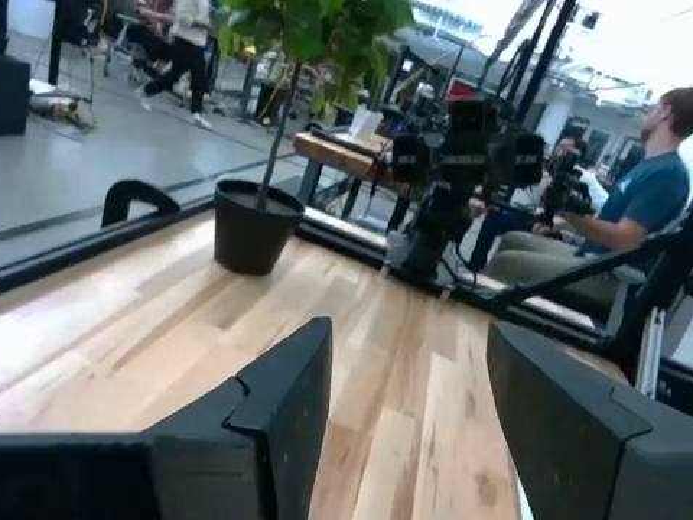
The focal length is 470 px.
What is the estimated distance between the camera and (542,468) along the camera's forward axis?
7.7 centimetres

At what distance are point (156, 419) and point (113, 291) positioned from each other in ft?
0.621

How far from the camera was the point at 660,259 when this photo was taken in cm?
69.5

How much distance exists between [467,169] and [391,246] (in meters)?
0.284

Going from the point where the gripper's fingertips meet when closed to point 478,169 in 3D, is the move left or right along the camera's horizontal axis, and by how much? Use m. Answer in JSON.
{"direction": "right", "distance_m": 0.153}

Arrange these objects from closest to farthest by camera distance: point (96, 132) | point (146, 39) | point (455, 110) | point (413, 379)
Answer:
point (413, 379)
point (455, 110)
point (96, 132)
point (146, 39)

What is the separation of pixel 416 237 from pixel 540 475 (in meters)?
0.714

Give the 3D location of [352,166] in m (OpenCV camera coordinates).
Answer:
(0.028, -0.356, 1.797)

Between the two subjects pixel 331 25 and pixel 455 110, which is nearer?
pixel 331 25

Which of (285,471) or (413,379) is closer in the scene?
(285,471)

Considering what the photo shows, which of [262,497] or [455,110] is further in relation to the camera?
[455,110]

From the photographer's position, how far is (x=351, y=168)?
1.796 metres

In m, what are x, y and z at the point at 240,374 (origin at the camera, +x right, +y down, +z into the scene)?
(-0.018, 0.019, 0.080)

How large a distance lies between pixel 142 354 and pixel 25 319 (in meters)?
0.103

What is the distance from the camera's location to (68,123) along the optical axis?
3790mm

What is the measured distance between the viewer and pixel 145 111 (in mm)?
5069

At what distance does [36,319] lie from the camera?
1.395ft

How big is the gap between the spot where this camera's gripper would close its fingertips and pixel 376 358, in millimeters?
440

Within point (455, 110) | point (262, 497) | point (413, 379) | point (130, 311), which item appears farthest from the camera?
point (455, 110)

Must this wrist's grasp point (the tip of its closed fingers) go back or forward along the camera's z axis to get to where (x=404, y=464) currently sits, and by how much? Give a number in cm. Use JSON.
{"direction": "forward", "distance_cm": 29.1}

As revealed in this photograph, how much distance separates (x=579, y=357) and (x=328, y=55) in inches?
23.21

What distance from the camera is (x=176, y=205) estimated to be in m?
0.686

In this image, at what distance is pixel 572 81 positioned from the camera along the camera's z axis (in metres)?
3.528

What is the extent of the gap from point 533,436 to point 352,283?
632mm

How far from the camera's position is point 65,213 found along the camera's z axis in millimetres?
2455

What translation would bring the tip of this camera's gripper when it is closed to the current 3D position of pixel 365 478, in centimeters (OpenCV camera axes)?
(-0.1, 15.5, 26.3)

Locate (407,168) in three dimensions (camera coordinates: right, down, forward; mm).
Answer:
(82, -121, 615)
